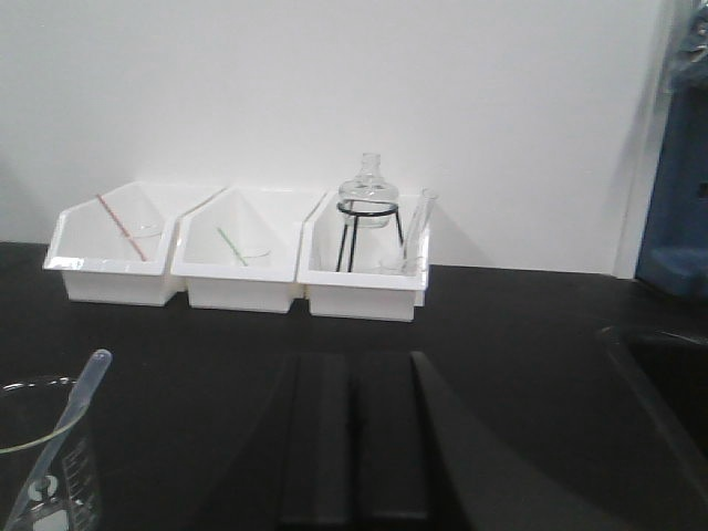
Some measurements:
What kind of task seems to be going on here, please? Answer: Handling or sorting laboratory glassware
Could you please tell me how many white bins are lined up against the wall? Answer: There are three white bins.
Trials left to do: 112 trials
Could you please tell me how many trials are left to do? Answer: 112 trials
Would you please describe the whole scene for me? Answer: A dark worktop stands against a plain white wall, with a row of white bins holding clear containers and thin rods. A rounded clear glass vessel on a black stand sits in the right-hand bin. In the left foreground there is a clear beaker with a pale rod leaning in it, and dark gripper parts show at the bottom.
Does the spot at x=65, y=422 lie beyond 0.55m of the camera? True or false? Answer: False
Straight-line distance, pixel x=455, y=202 to the spot at x=65, y=422? In metres, please. Answer: 0.621m
